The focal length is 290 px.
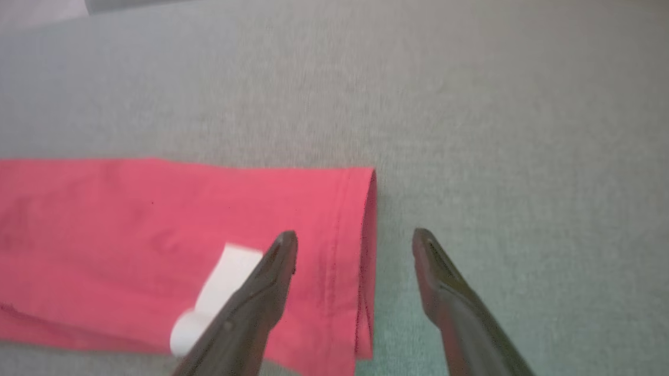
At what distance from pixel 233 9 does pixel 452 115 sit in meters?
0.245

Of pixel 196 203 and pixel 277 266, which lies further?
pixel 196 203

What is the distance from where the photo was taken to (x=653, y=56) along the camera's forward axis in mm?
215

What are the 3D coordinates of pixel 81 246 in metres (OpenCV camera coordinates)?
(-0.148, 0.034, 0.170)

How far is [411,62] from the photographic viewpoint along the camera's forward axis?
0.751 ft

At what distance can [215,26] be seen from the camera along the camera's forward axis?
0.290m

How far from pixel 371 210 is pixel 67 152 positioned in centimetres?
23.8

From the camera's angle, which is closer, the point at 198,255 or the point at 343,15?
the point at 198,255

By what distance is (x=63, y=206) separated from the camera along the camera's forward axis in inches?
7.32

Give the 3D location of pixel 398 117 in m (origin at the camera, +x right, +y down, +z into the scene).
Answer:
(0.044, -0.048, 0.203)

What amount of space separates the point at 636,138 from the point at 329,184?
0.672ft

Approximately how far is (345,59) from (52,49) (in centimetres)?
32.3

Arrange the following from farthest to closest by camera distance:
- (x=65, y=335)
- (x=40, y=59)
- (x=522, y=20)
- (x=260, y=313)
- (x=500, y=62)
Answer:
(x=40, y=59) → (x=522, y=20) → (x=500, y=62) → (x=65, y=335) → (x=260, y=313)

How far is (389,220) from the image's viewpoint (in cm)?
16.9

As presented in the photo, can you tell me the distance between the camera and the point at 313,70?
0.771 feet

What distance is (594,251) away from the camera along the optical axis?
0.148m

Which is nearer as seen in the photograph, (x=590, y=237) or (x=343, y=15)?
(x=590, y=237)

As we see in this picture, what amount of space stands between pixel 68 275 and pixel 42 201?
0.198 feet

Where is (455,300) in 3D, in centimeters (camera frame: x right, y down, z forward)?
(3.3, 3.0, 7.4)

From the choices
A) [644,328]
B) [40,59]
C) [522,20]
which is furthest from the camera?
[40,59]

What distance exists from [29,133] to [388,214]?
12.08 inches

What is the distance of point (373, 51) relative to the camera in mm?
240

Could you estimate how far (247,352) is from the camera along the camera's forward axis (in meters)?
0.065
